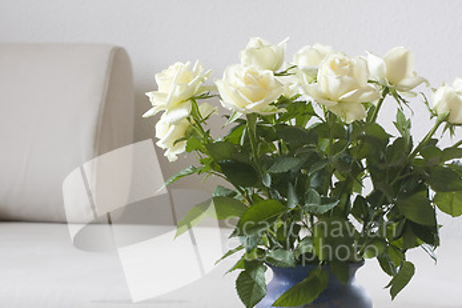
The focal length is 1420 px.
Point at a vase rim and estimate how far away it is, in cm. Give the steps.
Location: (314, 266)
Endpoints: (266, 266), (364, 263)
Size in the image = sqrt((364 - 266)^2 + (266 - 263)^2) = 98 px
Real size: about 10.9 cm
Distance from the camera = focal length * real size / size in the image = 1420 * 10.9 / 98 = 157.9 cm
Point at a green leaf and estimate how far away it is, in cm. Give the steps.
Location: (211, 211)
Endpoints: (177, 224), (244, 204)
Size in the image = sqrt((244 - 177)^2 + (224 - 204)^2) = 70 px
Real size: about 7.9 cm
Distance from the camera = focal length * real size / size in the image = 1420 * 7.9 / 70 = 160.3 cm
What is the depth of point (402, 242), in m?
1.59
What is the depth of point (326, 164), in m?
1.55
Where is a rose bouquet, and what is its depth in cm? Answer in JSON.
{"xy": [324, 159], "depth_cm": 155.8}
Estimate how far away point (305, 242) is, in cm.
157.0
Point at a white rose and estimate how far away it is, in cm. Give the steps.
Location: (342, 87)
Endpoints: (318, 67), (365, 108)
Size in the image = sqrt((365 - 318)^2 + (108 - 67)^2) = 62 px
Real size: about 6.6 cm
Distance from the camera = focal length * real size / size in the image = 1420 * 6.6 / 62 = 151.2 cm
